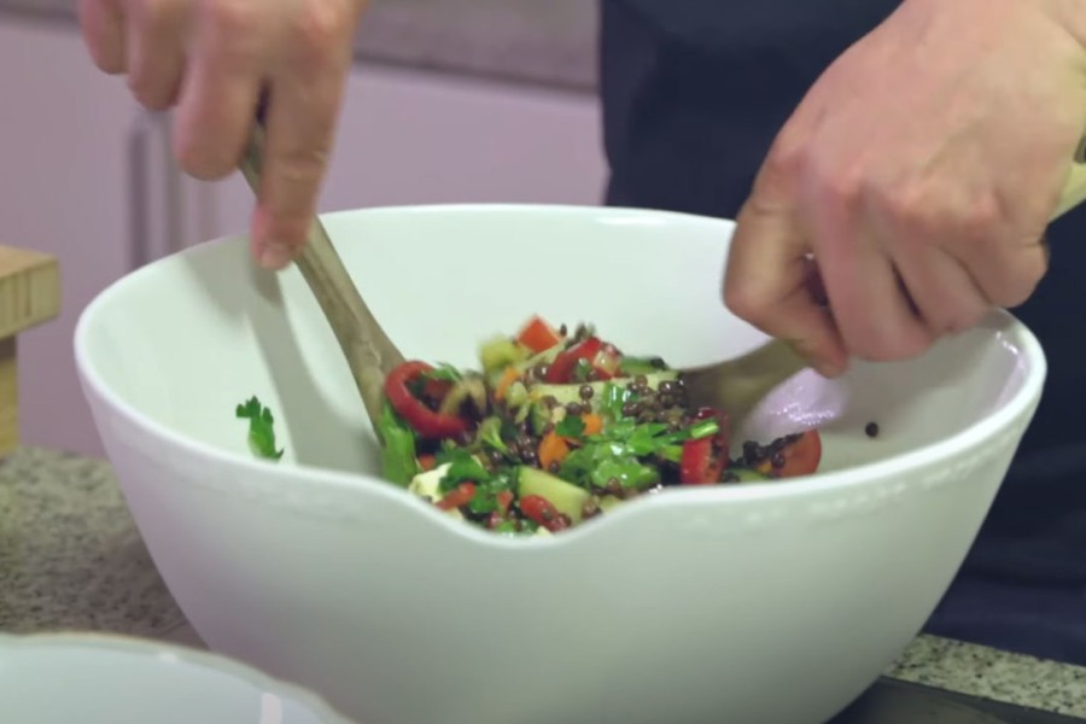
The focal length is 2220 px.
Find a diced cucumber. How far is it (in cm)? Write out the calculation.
Pixel: (553, 491)
Edge pixels: (518, 473), (583, 507)
Apparent size = √((583 − 518)² + (507 − 473)²) = 73 px
True size ≈ 2.3 cm
Distance = focal length × true size / apparent size = 2220 × 2.3 / 73 = 69.9 cm
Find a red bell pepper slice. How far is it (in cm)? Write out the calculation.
Pixel: (416, 406)
Edge pixels: (391, 372), (448, 437)
Apparent size = √((448 − 391)² + (437 − 372)²) = 86 px
True size ≈ 2.9 cm
Distance = focal length × true size / apparent size = 2220 × 2.9 / 86 = 74.9 cm
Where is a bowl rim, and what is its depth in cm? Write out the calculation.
Pixel: (624, 514)
Edge pixels: (88, 384), (1008, 427)
Apparent size = √((1008 − 88)² + (427 − 384)²) = 921 px
True size ≈ 24.9 cm
Distance = focal length × true size / apparent size = 2220 × 24.9 / 921 = 60.0 cm
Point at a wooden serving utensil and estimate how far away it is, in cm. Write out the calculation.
Pixel: (336, 298)
Edge pixels: (251, 134), (379, 428)
Apparent size = √((379 − 251)² + (428 − 134)²) = 321 px
True size ≈ 11.0 cm
Distance = focal length × true size / apparent size = 2220 × 11.0 / 321 = 76.1 cm
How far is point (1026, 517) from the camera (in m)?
0.892
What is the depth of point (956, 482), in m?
0.612
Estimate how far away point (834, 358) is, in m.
0.730
